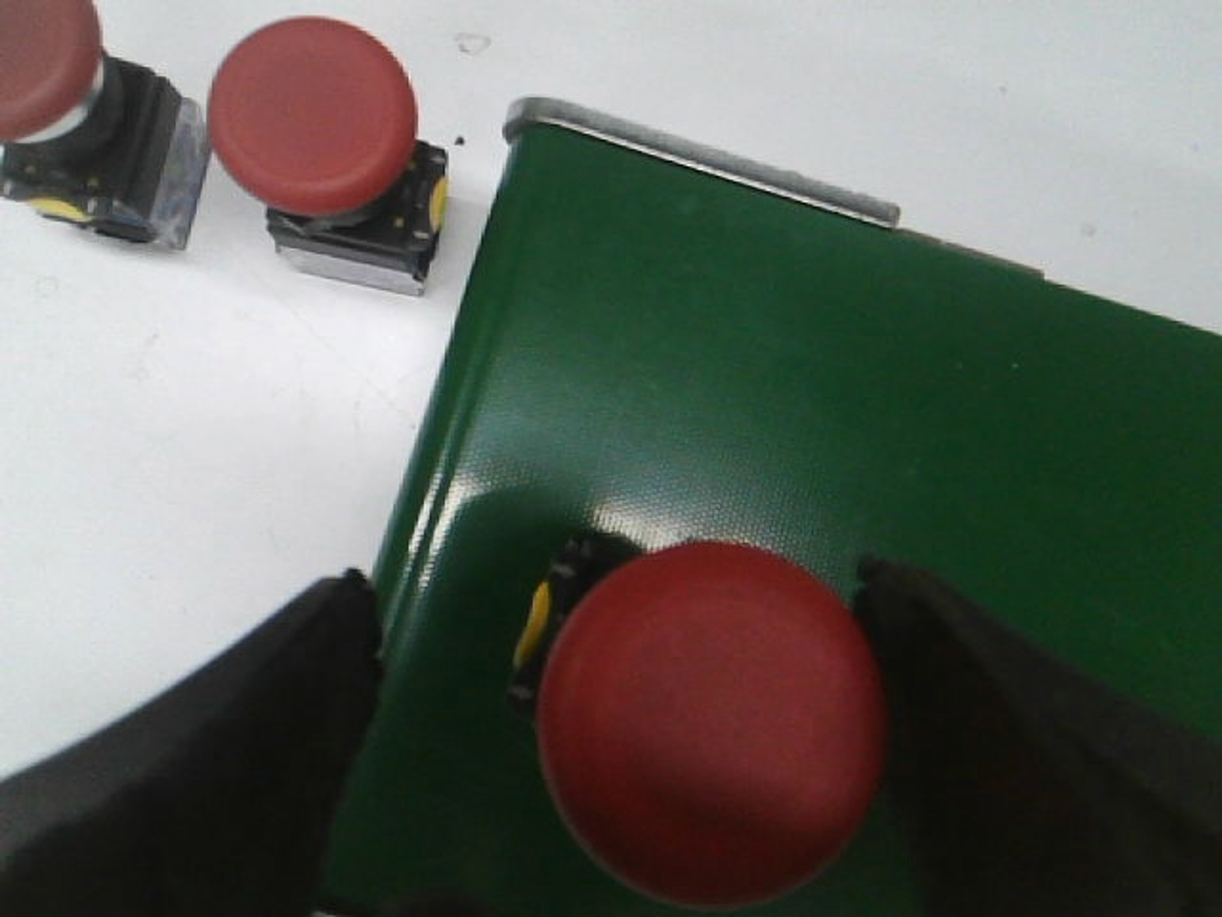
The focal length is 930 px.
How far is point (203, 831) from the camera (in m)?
0.079
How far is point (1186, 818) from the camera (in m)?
0.064
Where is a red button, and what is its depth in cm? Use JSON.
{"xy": [711, 698], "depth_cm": 9.8}
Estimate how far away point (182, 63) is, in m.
0.253
